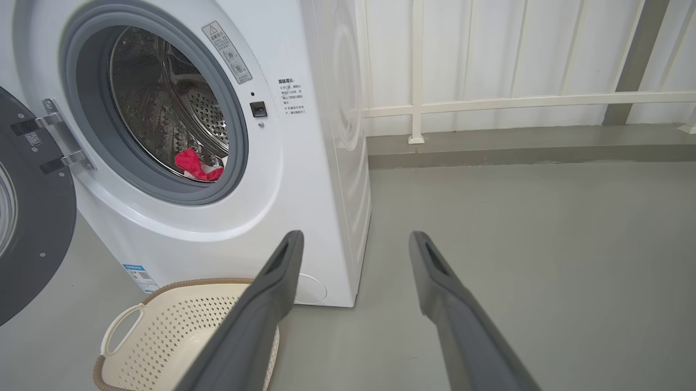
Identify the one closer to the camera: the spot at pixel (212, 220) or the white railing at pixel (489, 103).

the spot at pixel (212, 220)

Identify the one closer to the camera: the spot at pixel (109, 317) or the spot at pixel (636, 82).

the spot at pixel (109, 317)

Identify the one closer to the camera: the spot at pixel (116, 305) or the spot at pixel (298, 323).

the spot at pixel (298, 323)

